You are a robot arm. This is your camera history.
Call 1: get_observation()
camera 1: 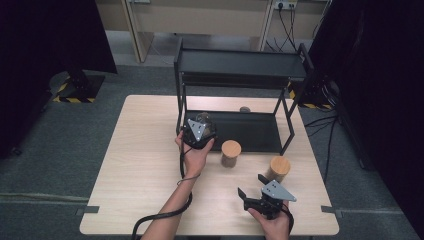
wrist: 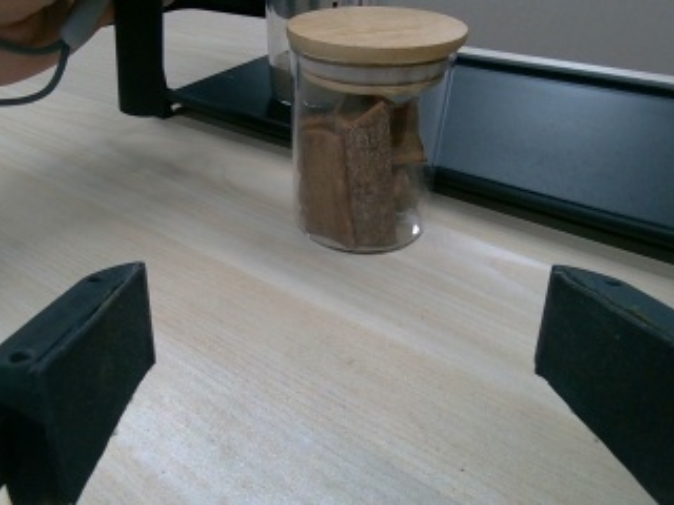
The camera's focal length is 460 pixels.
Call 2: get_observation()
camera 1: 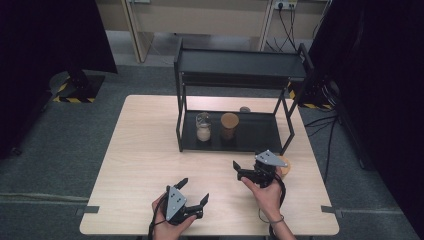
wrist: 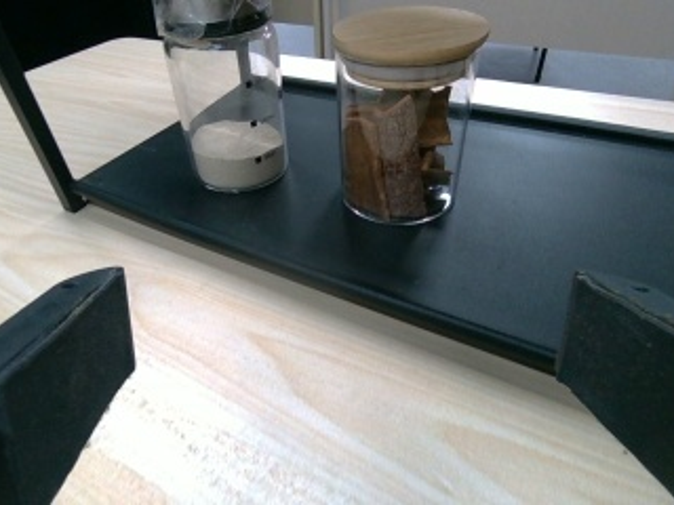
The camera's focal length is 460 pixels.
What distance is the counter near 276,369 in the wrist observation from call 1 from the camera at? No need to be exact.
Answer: 15 cm
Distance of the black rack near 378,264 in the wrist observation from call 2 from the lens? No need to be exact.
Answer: 22 cm
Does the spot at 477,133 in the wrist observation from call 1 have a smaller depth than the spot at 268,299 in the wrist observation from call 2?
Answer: no
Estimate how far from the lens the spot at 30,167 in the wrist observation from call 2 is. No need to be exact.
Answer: 31 cm
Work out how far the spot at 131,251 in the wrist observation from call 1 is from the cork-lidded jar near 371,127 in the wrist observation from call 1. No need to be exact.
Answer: 12 cm
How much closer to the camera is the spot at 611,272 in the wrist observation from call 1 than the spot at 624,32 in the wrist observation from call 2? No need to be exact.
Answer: 112 cm
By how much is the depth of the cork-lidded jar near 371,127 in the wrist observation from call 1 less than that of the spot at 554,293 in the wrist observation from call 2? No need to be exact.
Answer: 3 cm
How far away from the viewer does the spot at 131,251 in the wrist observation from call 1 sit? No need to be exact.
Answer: 20 cm
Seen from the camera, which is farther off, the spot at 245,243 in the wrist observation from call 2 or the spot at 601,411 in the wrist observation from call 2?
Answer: the spot at 245,243 in the wrist observation from call 2
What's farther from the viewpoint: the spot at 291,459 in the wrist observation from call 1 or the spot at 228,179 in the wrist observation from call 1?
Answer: the spot at 228,179 in the wrist observation from call 1
